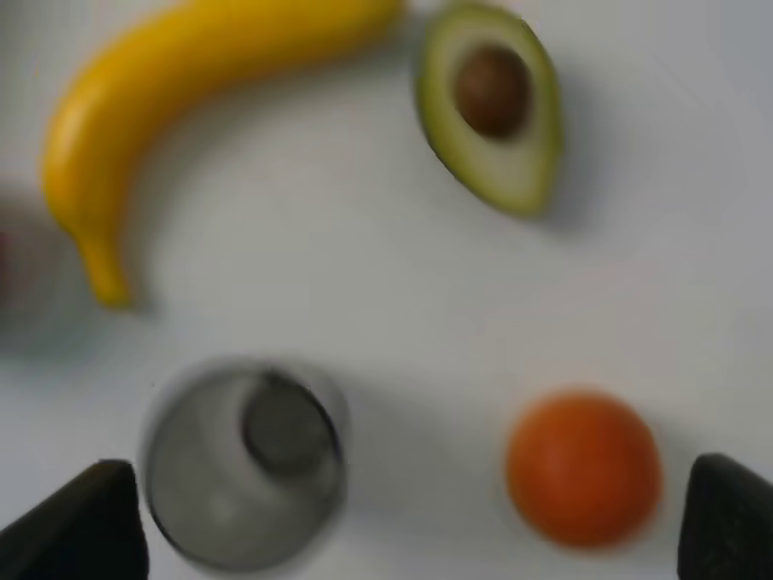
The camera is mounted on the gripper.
Which image direction, right or left, takes a centred tool toward the grey translucent cup? Format: JSON
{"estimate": "left"}

Compared with the grey translucent cup, which side edge of the frame is the round orange-red fruit @ [583, 464] closer to, right or left? Format: JSON
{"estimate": "right"}

If the gripper slid straight sideways into the round orange-red fruit @ [583, 464], which side of the round orange-red fruit @ [583, 464], as the camera sees it, would take the hit, right or left? Format: JSON
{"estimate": "left"}

